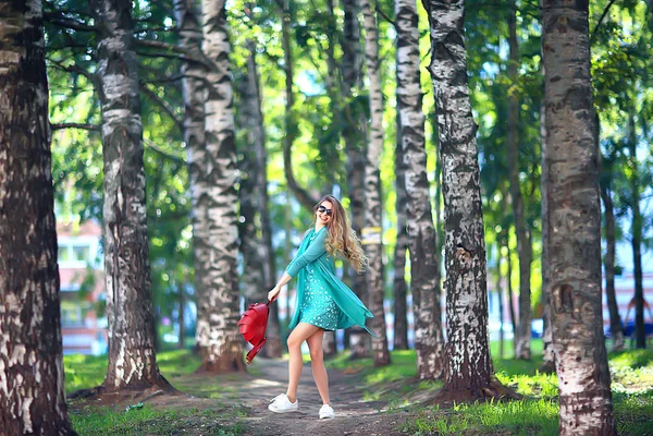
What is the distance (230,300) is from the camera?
16.6 m

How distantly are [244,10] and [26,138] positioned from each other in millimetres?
12500

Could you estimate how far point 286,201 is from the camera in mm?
44844

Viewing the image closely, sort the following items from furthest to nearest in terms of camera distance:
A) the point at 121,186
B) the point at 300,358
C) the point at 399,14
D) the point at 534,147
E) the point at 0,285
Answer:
the point at 534,147 > the point at 399,14 > the point at 121,186 > the point at 300,358 > the point at 0,285

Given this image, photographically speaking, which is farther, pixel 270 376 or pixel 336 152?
pixel 336 152

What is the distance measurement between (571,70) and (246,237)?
19129 mm

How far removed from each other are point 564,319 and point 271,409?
4007 mm

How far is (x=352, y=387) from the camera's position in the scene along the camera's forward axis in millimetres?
17203

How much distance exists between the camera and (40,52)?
8.11 meters

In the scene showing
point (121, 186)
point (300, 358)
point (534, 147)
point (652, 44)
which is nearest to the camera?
point (300, 358)

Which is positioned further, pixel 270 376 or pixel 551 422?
pixel 270 376

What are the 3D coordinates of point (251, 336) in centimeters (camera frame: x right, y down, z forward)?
(-77, 122, 1028)

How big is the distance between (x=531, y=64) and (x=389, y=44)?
14648mm

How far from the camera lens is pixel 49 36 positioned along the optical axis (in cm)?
1457

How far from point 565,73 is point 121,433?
525 cm

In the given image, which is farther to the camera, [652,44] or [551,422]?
[652,44]

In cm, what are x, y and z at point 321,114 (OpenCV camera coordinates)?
(-12, -249, 2403)

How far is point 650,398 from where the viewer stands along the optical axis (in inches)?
398

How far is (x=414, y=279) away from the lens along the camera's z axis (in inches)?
587

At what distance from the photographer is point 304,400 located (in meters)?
13.9

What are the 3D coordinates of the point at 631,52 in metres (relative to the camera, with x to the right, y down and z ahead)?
(4.62, -2.50, 15.03)

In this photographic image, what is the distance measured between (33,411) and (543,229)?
10434 mm

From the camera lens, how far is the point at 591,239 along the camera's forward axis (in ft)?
24.5
